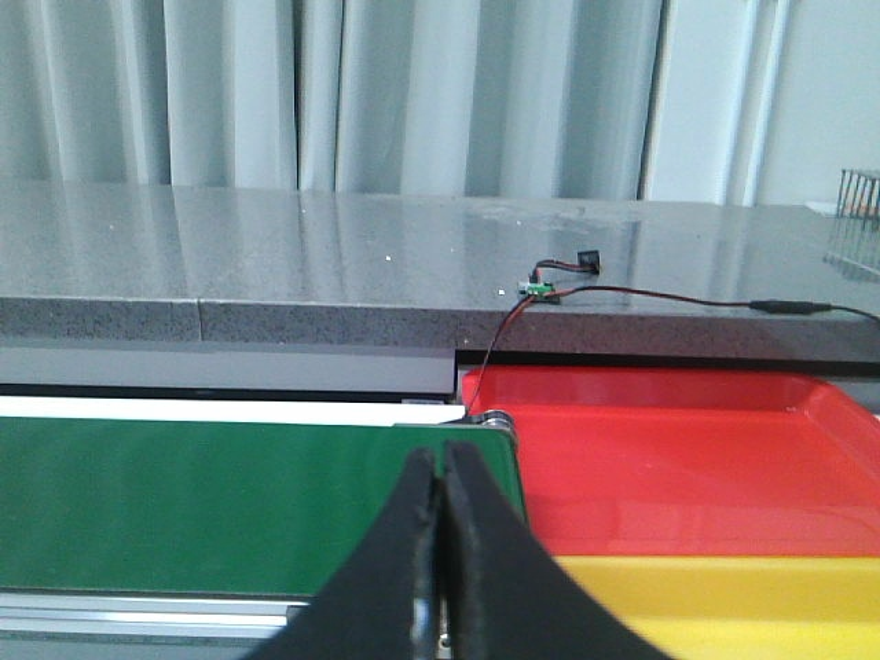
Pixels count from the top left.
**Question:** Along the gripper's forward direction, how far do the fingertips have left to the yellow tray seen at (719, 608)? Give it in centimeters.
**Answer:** 19.4

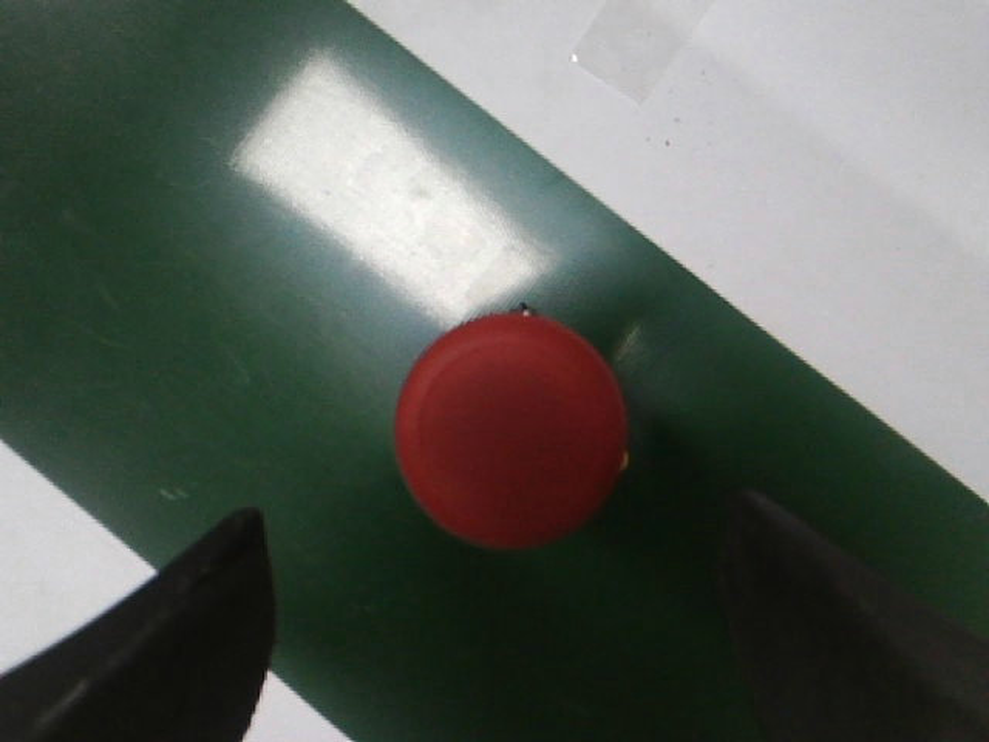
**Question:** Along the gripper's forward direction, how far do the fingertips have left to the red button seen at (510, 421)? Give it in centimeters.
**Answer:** 2.6

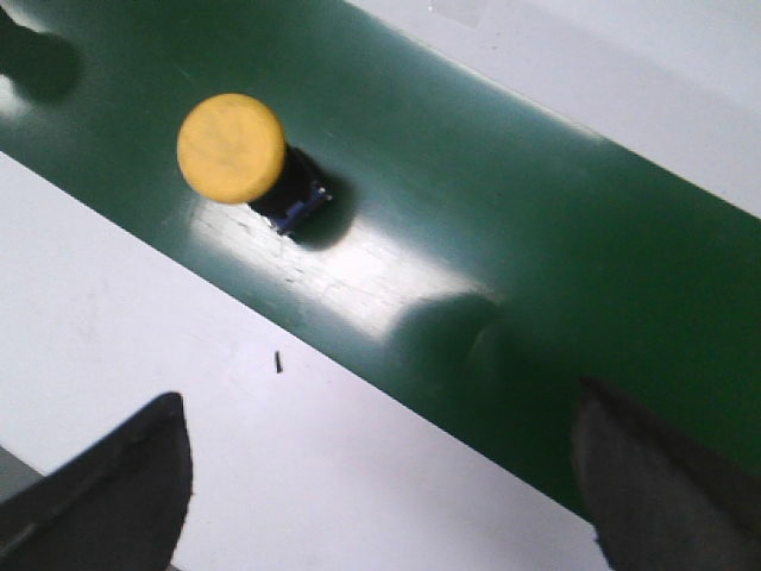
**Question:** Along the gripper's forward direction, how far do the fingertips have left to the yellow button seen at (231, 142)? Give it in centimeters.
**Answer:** 8.2

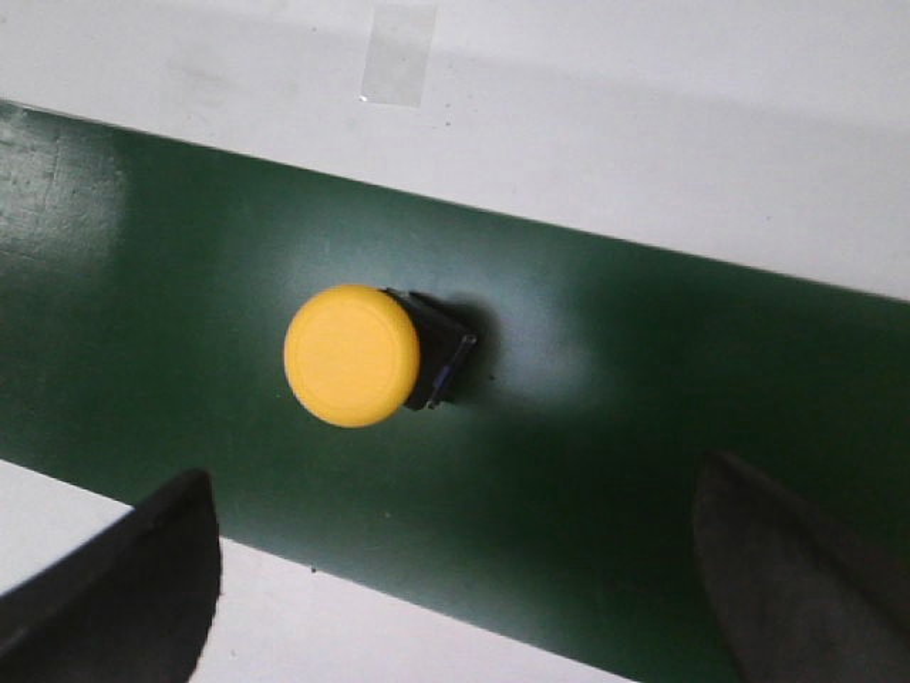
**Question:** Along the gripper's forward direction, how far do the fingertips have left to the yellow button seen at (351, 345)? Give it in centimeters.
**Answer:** 7.2

